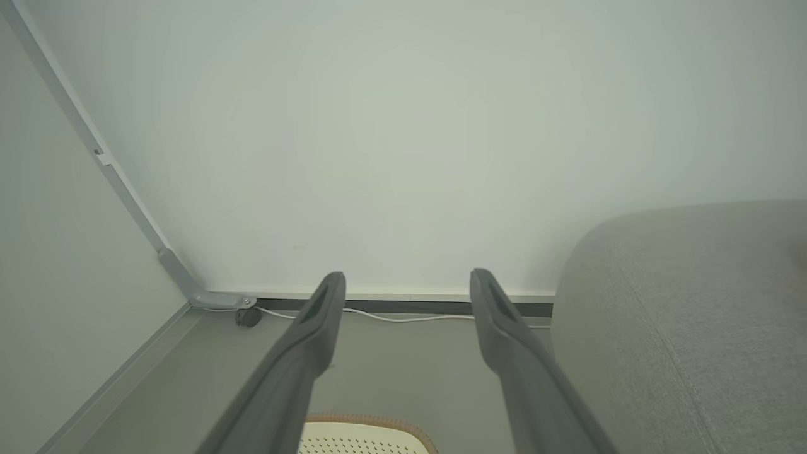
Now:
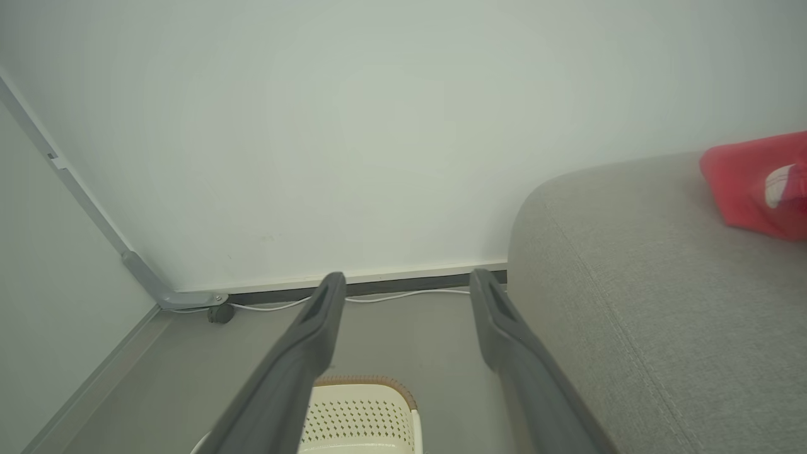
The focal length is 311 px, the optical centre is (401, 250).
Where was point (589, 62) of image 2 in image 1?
[670, 84]
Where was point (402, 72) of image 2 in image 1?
[453, 86]
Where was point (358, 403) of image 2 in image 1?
[377, 444]
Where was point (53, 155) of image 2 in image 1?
[99, 151]
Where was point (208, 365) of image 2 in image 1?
[230, 370]
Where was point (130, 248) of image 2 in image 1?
[166, 245]
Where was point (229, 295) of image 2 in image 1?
[258, 299]
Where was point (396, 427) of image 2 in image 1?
out of view
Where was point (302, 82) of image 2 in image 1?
[346, 93]
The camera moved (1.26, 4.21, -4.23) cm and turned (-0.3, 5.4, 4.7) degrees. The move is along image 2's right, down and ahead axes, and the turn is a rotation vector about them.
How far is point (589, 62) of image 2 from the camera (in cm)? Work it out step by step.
Match in image 1: (670, 84)
Lens distortion: too large to triangulate
Depth ≈ 50.1 cm
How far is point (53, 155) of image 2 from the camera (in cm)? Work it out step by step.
Match in image 1: (99, 151)
Lens distortion: too large to triangulate
Depth ≈ 64.7 cm
